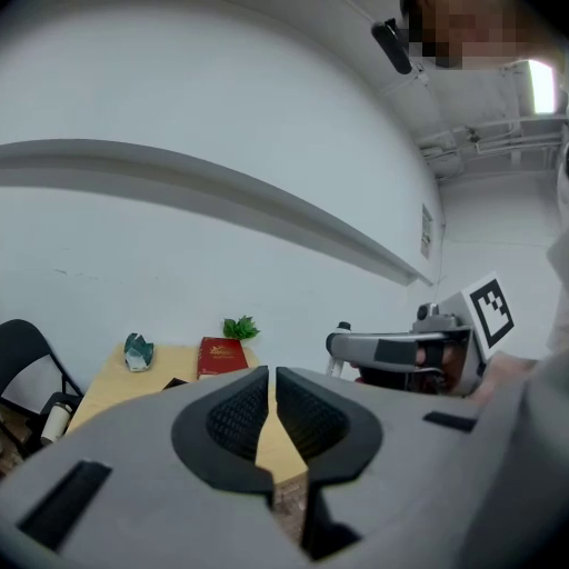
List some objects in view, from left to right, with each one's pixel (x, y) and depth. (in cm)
1. green crumpled bag: [138, 353], 43.9 cm
2. red book: [217, 356], 60.9 cm
3. green plant: [245, 328], 79.4 cm

